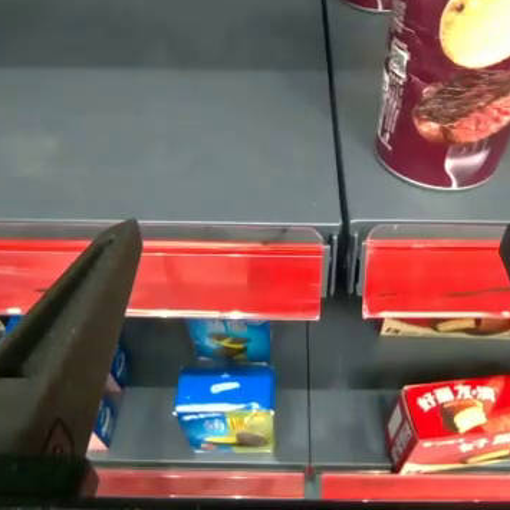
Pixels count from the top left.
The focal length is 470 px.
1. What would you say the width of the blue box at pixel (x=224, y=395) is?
8.7 cm.
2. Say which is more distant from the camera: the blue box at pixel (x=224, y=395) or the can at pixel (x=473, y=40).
The blue box.
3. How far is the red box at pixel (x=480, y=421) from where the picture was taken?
43.7 cm.
